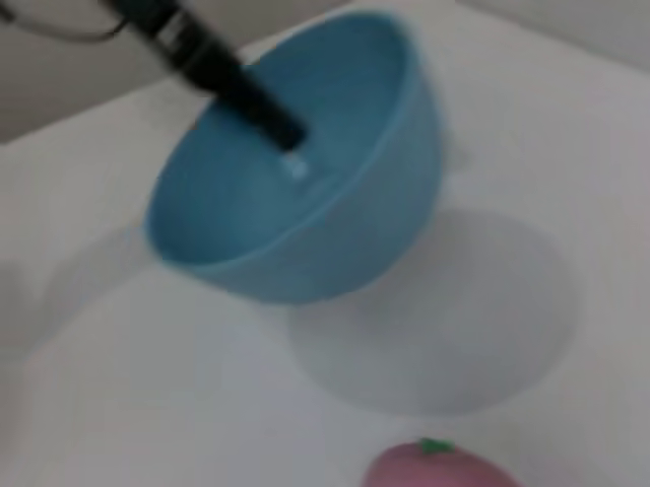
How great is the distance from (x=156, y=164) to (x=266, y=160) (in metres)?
0.219

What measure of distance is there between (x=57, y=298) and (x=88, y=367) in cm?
8.4

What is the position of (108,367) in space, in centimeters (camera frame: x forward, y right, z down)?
(41.6, -15.0, 8.3)

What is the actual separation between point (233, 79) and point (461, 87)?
0.263 meters

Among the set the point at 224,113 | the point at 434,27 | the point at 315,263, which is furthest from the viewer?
the point at 434,27

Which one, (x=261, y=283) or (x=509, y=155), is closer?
(x=261, y=283)

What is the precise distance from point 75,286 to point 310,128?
23.1cm

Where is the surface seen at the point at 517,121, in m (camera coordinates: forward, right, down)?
(0.494, 0.148, -0.099)

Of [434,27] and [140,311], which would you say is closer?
[140,311]

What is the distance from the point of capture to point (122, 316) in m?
0.447

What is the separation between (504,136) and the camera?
0.484 meters

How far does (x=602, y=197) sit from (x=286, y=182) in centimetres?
21.0

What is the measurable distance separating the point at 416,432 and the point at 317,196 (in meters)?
0.156

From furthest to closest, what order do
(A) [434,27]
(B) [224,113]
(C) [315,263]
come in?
1. (A) [434,27]
2. (B) [224,113]
3. (C) [315,263]

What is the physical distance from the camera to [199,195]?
1.209 feet

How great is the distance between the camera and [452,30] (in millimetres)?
625

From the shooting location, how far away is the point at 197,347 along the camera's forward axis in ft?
1.344

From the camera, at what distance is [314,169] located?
393mm

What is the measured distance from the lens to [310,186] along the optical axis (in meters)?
0.393

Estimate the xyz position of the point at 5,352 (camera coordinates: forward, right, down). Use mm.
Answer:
(446, -234, 77)

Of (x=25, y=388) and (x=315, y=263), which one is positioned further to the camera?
(x=25, y=388)

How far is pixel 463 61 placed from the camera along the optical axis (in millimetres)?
581

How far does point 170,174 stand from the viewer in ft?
1.178
